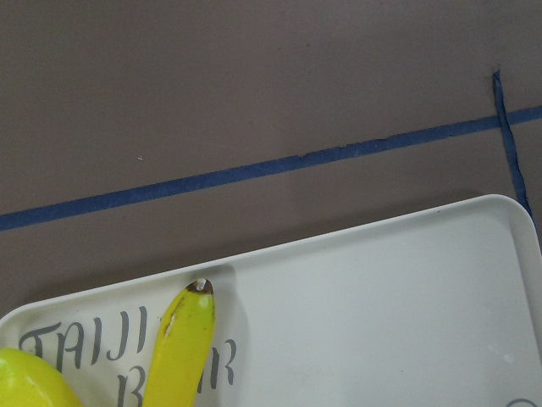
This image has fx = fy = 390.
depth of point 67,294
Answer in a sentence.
Seen from the camera, point 67,294 lies at a depth of 25.1 cm.

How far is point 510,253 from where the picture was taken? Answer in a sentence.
Point 510,253 sits 29.9 cm from the camera.

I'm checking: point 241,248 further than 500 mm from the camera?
No.

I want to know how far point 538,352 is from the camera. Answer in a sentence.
Point 538,352 sits 29.8 cm from the camera.

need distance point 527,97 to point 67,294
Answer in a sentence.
The 3D distance between point 527,97 and point 67,294 comes to 36.7 cm.

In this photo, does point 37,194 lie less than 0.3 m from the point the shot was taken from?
Yes.

